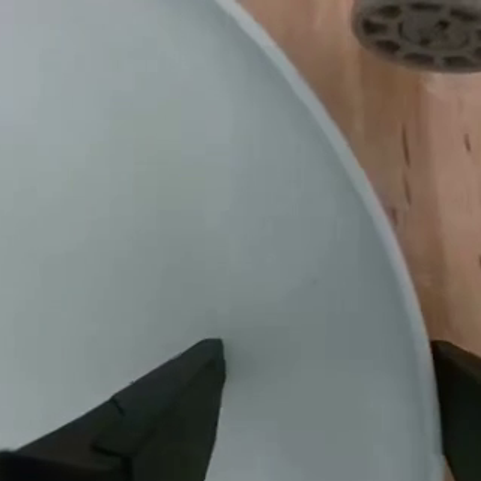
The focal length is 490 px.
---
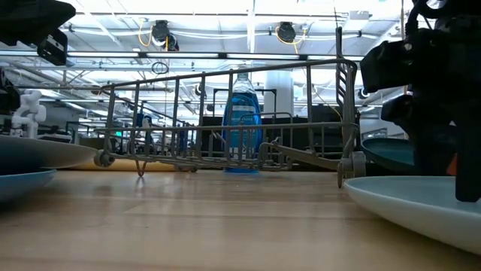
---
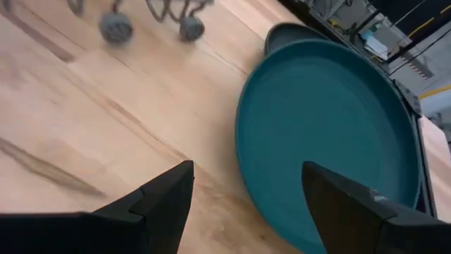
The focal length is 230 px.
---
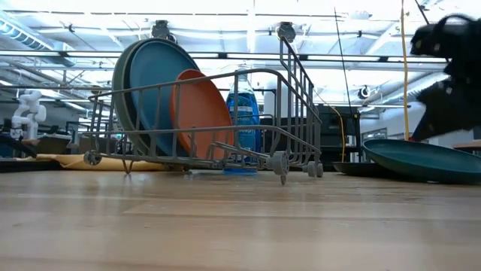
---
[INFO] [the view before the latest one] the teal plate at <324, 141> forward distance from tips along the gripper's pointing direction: 11 cm
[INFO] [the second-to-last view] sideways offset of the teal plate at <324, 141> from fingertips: right: 8 cm
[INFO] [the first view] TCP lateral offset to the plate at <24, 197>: left: 7 cm
